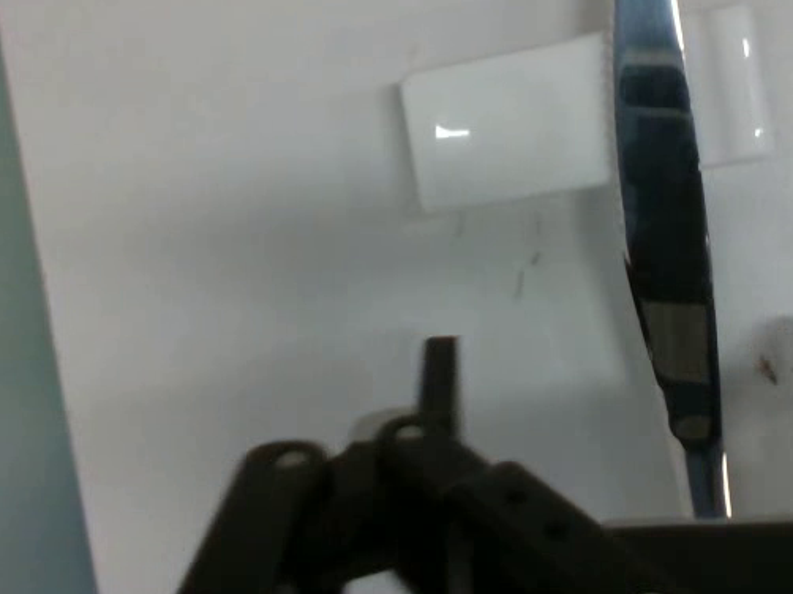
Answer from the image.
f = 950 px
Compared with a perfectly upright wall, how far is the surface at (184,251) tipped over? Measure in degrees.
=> 90°
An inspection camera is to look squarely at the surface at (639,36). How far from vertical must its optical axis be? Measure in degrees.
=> 7°
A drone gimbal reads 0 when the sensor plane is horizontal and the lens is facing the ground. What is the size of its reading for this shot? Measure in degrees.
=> 17°
